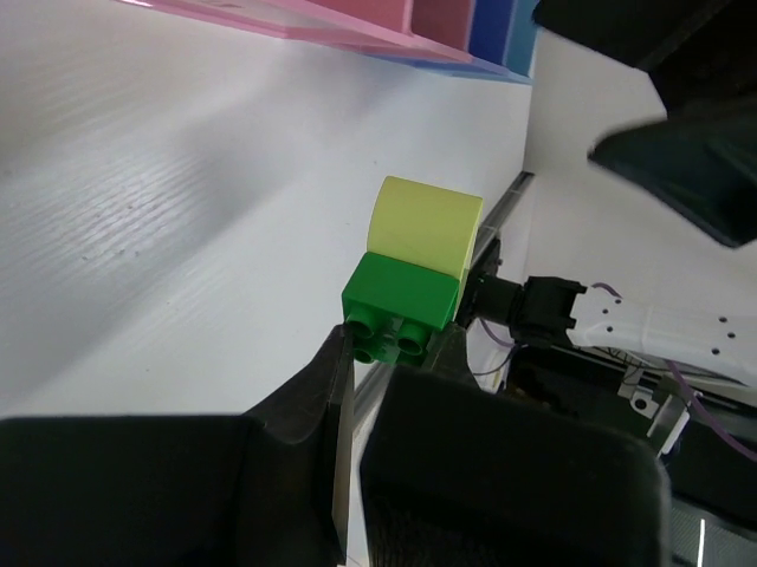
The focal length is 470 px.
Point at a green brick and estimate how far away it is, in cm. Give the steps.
Location: (398, 304)
Edges: (342, 299), (441, 329)
Size in pixels = √((441 − 342)² + (329 − 299)²) = 103 px
Real size ≈ 3.2 cm
Depth = focal length × real size / size in pixels = 470 × 3.2 / 103 = 14.6 cm
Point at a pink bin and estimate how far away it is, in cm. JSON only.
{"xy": [406, 28], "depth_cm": 20.4}
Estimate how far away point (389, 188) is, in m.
0.15
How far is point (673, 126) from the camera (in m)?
0.14
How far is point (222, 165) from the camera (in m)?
0.23
